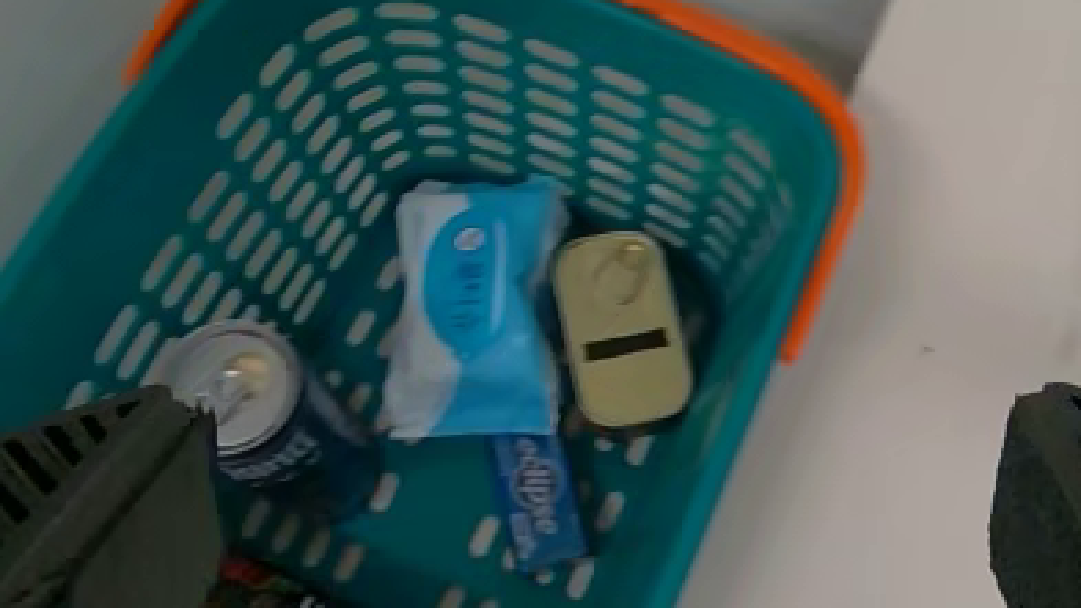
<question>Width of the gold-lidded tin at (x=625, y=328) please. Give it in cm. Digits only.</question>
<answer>6.1</answer>
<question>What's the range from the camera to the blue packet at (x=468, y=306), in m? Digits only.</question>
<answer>0.527</answer>
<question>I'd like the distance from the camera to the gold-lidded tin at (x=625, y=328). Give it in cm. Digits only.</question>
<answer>54.0</answer>
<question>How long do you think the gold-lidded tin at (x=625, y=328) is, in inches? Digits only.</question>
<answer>4.1</answer>
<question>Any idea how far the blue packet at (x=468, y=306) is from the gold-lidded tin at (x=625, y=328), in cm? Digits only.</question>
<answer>7.8</answer>
